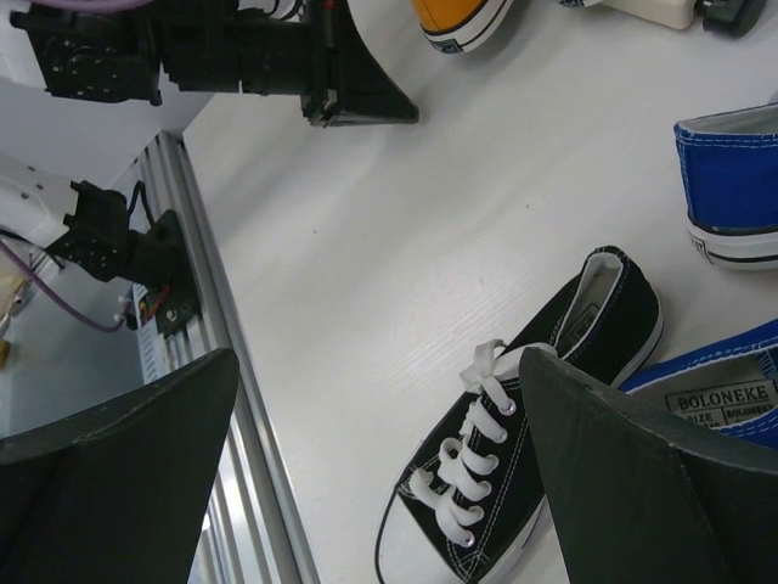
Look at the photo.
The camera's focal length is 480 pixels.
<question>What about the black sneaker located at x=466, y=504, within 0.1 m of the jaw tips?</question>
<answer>nope</answer>
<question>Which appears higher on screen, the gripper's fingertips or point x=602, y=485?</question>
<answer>the gripper's fingertips</answer>
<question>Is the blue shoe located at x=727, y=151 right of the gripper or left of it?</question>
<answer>right</answer>
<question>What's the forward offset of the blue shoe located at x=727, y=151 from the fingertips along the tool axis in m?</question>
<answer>approx. 0.117 m</answer>
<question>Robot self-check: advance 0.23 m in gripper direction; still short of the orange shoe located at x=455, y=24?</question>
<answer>yep</answer>
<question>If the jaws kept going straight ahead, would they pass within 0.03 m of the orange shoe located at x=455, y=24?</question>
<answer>nope</answer>
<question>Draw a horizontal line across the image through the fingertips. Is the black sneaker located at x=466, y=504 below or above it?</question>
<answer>below</answer>
